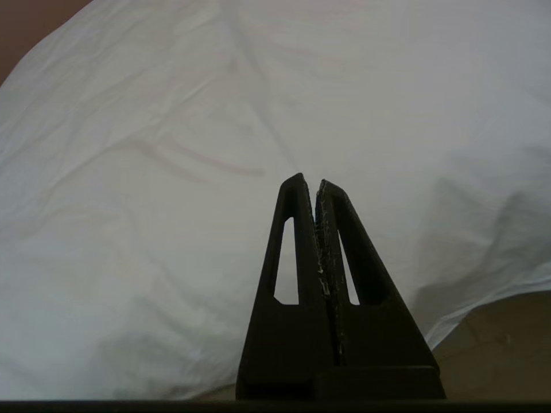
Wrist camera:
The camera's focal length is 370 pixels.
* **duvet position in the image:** <205, 144>
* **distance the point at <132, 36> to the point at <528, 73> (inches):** 42.1
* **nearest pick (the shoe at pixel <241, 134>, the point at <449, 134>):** Not in frame
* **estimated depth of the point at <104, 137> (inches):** 32.1
